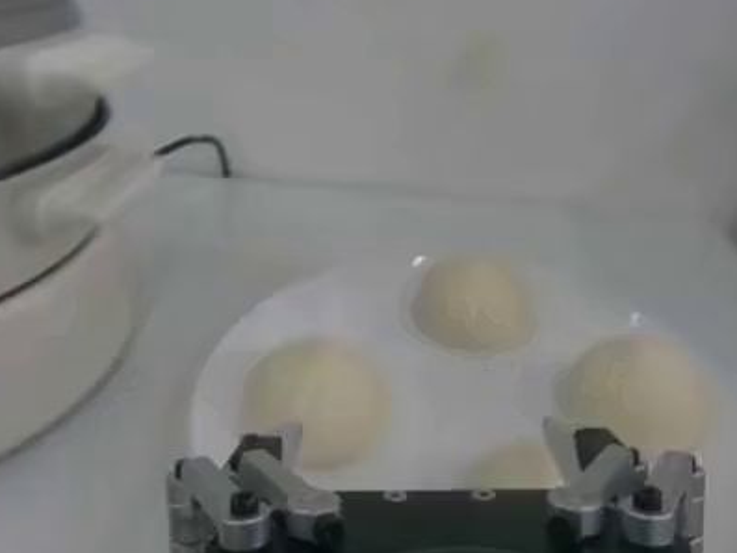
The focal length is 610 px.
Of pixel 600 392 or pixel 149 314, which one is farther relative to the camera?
pixel 149 314

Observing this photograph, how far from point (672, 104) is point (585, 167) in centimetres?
9.8

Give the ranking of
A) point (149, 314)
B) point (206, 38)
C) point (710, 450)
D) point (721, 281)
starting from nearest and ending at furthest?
point (710, 450) < point (149, 314) < point (721, 281) < point (206, 38)

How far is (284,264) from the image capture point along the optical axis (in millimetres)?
517

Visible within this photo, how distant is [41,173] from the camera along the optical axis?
0.29 meters

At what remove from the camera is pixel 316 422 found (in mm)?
336

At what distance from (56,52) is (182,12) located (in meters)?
0.36

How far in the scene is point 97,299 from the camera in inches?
14.07

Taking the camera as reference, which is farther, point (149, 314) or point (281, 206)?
point (281, 206)

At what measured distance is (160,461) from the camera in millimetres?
331

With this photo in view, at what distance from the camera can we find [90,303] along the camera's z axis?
1.153 feet

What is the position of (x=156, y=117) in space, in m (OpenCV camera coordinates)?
(-0.217, -0.163, 0.644)

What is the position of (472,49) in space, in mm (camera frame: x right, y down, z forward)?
(97, -211, 570)

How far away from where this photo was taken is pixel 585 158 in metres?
0.61

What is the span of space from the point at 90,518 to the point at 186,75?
0.45 meters

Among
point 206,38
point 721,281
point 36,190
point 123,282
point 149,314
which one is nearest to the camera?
point 36,190

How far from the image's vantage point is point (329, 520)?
0.14 metres

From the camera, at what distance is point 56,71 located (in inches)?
10.06

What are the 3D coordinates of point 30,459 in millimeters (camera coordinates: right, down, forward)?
(-180, 97, 329)

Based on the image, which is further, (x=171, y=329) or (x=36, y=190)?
(x=171, y=329)

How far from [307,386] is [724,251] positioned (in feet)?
1.45

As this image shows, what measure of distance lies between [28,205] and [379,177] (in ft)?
1.36

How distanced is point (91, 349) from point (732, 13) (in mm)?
580
